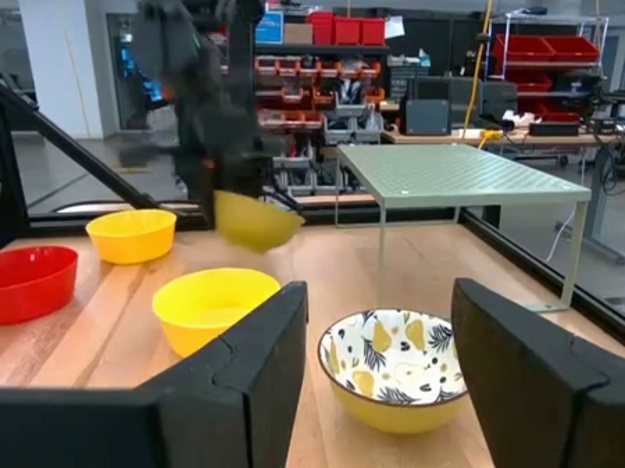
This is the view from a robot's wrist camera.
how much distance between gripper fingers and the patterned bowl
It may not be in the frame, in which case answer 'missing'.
roughly 28 cm

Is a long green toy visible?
no

